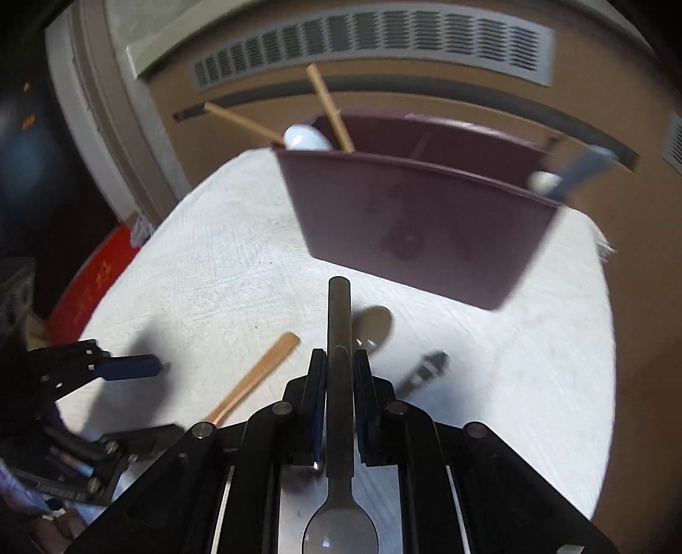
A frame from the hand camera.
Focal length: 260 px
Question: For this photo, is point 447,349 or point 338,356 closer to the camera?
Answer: Point 338,356

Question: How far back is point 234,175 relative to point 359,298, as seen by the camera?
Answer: 16.0 centimeters

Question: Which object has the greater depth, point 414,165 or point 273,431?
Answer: Point 414,165

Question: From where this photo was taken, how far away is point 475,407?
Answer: 13.8 centimeters

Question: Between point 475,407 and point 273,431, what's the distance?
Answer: 13.1 centimeters

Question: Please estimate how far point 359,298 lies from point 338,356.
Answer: 8.7 centimeters

